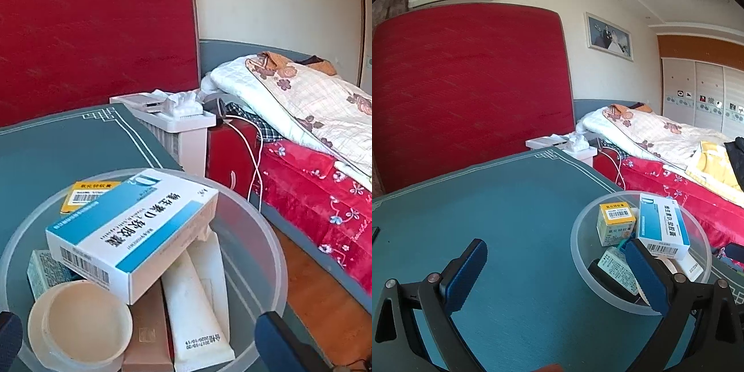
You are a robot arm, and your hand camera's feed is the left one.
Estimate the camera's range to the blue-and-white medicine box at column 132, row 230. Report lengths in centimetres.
around 15.6 centimetres

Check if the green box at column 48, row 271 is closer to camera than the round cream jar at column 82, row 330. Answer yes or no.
no

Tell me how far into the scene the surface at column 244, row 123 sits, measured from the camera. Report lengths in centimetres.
around 118.5 centimetres

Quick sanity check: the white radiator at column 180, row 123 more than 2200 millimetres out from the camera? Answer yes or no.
no

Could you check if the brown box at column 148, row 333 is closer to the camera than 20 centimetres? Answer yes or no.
yes

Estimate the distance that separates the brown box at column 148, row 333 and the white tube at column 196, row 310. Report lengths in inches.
around 1.3 inches

